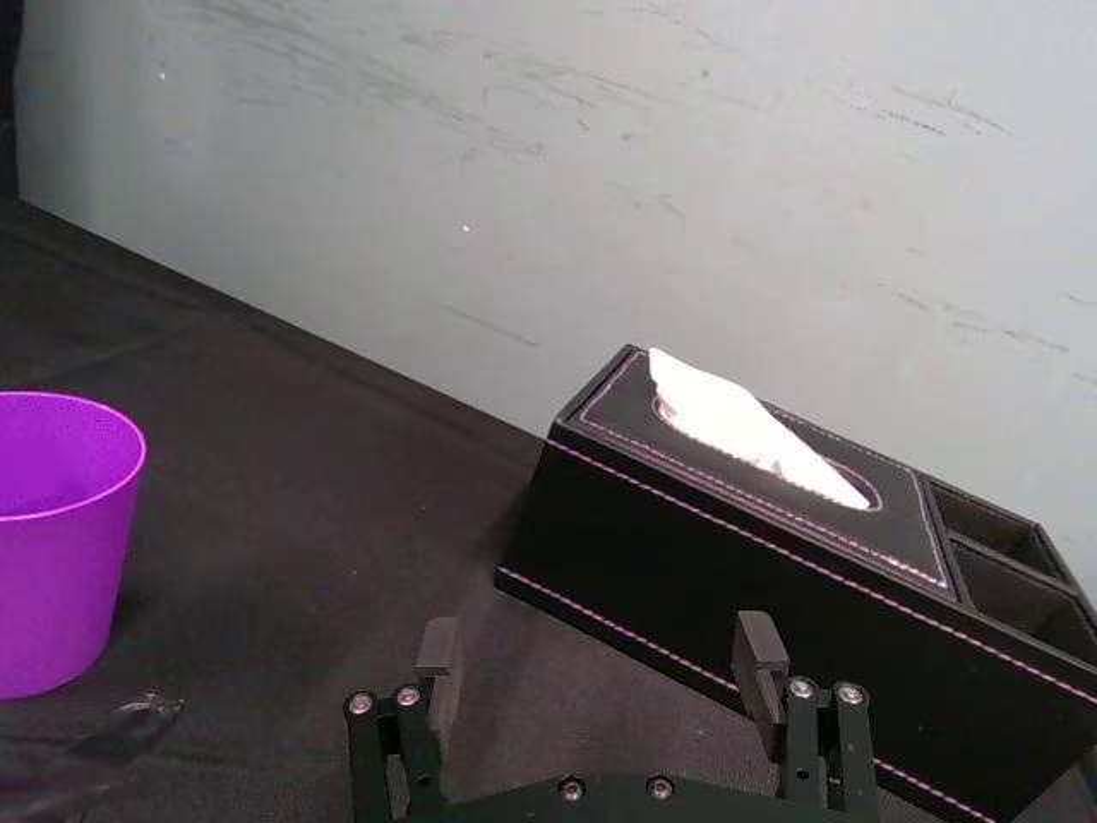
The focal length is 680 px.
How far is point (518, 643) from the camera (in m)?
0.295
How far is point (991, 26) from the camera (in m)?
0.497
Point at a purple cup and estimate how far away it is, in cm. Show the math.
Pixel: (71, 453)
Edges: (72, 396), (72, 676)
Apparent size = 676 - 396 = 280 px
True size ≈ 9.1 cm
Distance from the camera = focal length × true size / apparent size = 680 × 9.1 / 280 = 22.1 cm
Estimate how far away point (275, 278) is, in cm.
78.9
